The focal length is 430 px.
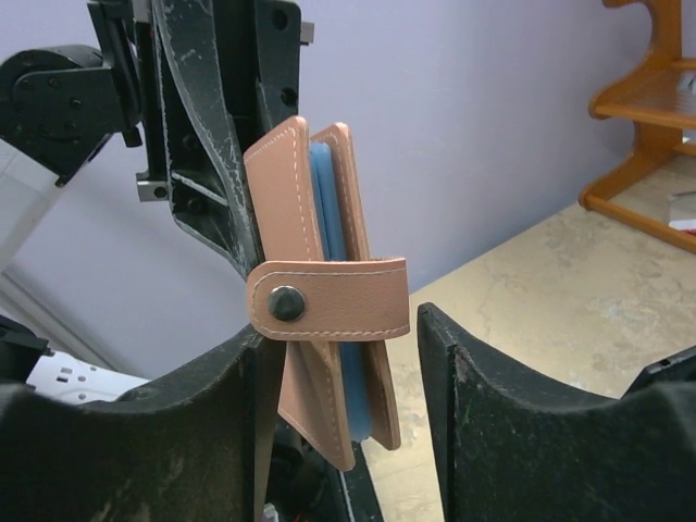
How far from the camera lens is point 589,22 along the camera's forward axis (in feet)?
1.955

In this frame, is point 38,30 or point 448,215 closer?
point 38,30

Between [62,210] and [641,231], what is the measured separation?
31.56 inches

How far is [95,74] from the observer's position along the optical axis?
0.768 ft

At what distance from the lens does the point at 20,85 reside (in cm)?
23.6

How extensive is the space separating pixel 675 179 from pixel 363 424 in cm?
72.4

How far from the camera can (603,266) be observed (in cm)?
58.3

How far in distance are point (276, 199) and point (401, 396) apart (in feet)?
1.588

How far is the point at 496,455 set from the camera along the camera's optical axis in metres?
0.065

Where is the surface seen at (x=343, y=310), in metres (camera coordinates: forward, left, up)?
(0.113, 0.003, -0.012)

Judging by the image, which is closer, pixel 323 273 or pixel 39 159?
pixel 323 273

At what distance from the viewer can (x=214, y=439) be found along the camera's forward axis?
7.0cm

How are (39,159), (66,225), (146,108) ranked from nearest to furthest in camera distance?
(146,108) → (39,159) → (66,225)

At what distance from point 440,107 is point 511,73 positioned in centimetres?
11.2

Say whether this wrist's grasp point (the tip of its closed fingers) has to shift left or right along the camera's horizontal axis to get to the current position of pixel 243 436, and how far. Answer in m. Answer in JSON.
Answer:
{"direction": "left", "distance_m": 0.022}

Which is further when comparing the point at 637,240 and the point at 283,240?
the point at 637,240

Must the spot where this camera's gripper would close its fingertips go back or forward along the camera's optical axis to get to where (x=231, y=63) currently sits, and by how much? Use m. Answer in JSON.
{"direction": "forward", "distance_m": 0.039}

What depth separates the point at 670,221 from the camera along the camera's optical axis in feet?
1.885

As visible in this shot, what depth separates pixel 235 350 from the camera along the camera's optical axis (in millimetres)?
101

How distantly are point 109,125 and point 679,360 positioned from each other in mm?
475

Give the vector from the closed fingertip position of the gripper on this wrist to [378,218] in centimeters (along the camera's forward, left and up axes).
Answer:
(53.1, -3.9, 9.3)

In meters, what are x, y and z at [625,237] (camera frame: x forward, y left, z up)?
(0.604, -0.387, 0.042)

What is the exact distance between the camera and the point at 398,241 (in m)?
0.707

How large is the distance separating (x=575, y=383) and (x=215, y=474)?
498 millimetres

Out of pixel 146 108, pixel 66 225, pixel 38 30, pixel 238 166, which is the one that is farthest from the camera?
pixel 66 225

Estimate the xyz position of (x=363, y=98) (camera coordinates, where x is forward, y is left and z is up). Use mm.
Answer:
(587, -12, 232)

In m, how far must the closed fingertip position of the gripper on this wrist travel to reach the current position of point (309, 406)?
0.035
